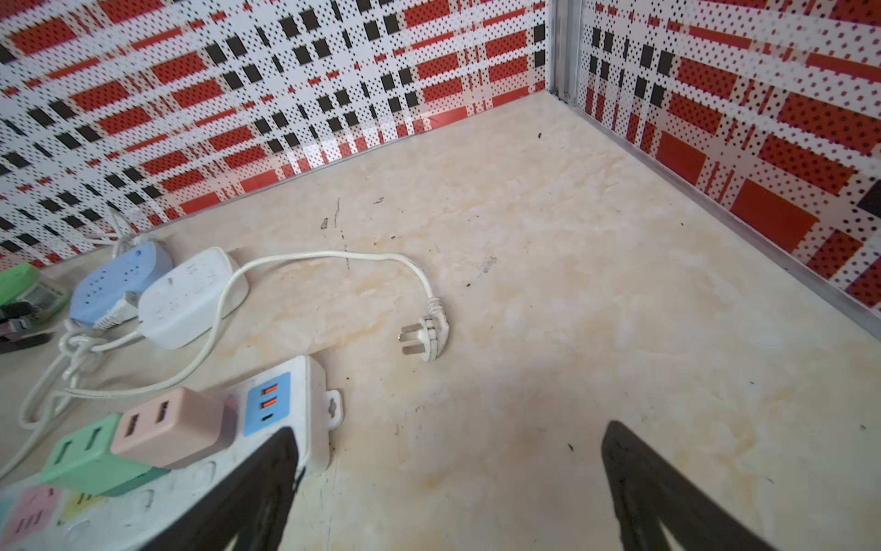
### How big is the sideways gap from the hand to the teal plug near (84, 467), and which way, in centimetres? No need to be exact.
left 20 cm

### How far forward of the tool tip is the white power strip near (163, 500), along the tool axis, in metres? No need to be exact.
0.05 m

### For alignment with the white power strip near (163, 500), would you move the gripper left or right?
left

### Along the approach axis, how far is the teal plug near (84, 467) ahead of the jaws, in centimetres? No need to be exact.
5 cm

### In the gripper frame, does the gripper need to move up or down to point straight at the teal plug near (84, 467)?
down

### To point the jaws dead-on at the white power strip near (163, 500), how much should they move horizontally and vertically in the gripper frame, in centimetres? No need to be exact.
left 18 cm, down 12 cm

